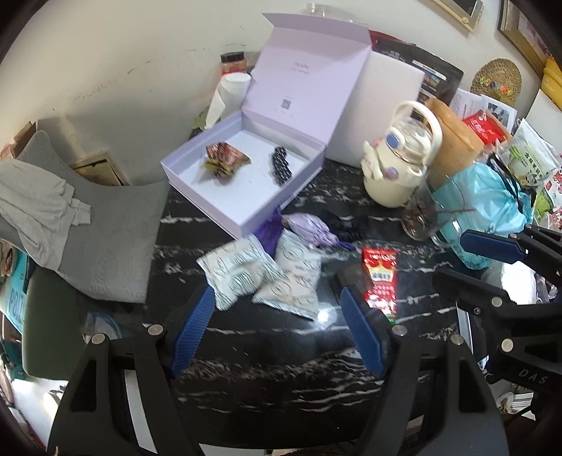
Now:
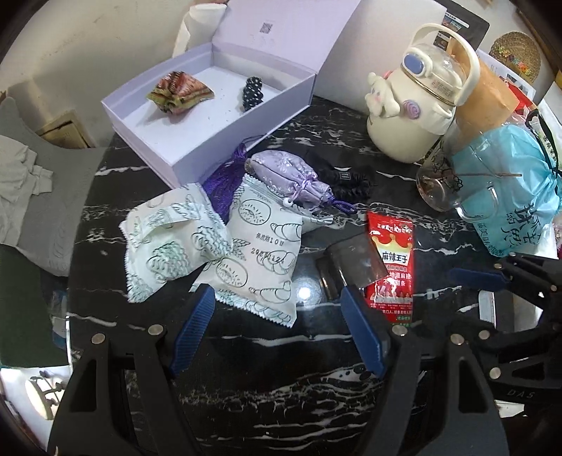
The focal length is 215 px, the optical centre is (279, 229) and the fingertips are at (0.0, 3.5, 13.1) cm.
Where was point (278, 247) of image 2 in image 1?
[308, 273]
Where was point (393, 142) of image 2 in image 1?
[382, 195]
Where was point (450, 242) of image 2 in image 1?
[428, 262]
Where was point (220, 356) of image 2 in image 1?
[271, 342]
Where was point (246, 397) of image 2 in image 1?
[288, 370]
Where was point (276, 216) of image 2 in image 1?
[305, 255]
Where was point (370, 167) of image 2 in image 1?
[365, 216]
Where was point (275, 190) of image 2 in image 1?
[304, 239]
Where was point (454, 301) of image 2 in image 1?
[432, 305]
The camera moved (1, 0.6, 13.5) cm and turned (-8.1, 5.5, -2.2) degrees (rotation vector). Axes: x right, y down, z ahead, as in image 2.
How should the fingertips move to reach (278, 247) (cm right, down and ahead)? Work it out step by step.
Same point in image 1: (308, 273)
Lens distortion: small
With the camera's turn undone = (308, 273) rotated by (8.1, -5.5, 2.2) degrees = (286, 242)
Shift in x = 286 - 278 = 8 px, too small to triangulate
Depth ≈ 17.7 cm
Right of the camera = (x - centre x) × depth / focal length = (278 - 279) × 17.7 / 215 = -0.1 cm
Down from the camera = (y - centre y) × depth / focal length = (247 - 229) × 17.7 / 215 = 1.5 cm
Offset = (right, down, depth) - fingertips = (-0.1, 1.5, 17.7) - (0.0, 3.5, 13.1) = (-0.1, -2.0, 4.6) cm
Between the fingers? no
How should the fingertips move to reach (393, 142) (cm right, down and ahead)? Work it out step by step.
Same point in image 1: (382, 195)
Lens distortion: too large to triangulate
Depth ≈ 24.4 cm
Right of the camera ≈ 15.4 cm
Down from the camera ≈ -11.8 cm
Offset = (right, down, depth) - fingertips = (15.4, -11.8, 24.4) - (0.0, 3.5, 13.1) = (15.4, -15.3, 11.3) cm
Between the fingers? no
